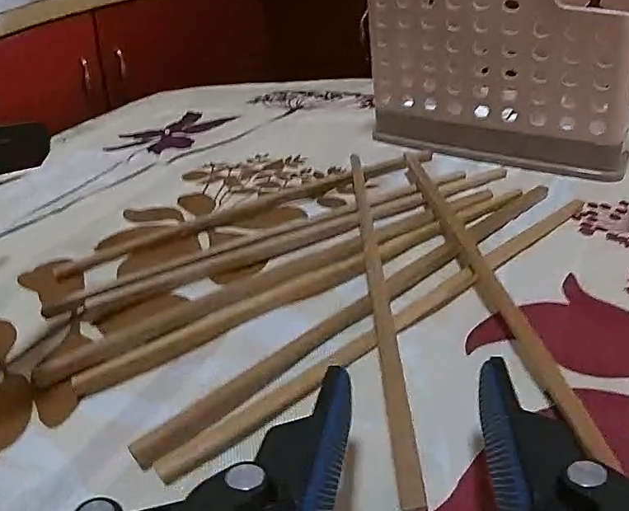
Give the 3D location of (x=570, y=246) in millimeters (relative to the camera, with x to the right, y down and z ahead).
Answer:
(118, -4, 214)

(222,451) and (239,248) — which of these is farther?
(239,248)

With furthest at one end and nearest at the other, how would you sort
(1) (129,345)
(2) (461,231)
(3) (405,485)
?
(2) (461,231) > (1) (129,345) > (3) (405,485)

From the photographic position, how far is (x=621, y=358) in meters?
0.150

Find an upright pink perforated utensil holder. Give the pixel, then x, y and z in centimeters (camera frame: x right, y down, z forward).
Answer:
(498, 63), at (10.8, -11.8, 27.7)

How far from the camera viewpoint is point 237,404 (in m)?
0.162

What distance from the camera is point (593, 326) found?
16.6 centimetres

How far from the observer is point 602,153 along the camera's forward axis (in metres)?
0.267

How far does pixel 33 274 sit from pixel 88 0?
745mm

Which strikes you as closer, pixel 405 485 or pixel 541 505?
pixel 541 505

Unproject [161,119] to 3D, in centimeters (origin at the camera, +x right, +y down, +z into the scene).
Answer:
(-17.1, -14.6, 52.4)

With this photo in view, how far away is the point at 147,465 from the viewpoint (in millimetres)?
142

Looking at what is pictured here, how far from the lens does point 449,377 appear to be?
157 millimetres

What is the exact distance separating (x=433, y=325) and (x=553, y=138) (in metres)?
0.172

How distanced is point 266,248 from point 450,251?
0.284ft

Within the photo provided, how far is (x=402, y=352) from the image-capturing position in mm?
171

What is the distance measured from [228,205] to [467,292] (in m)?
0.158

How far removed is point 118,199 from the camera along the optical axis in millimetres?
333
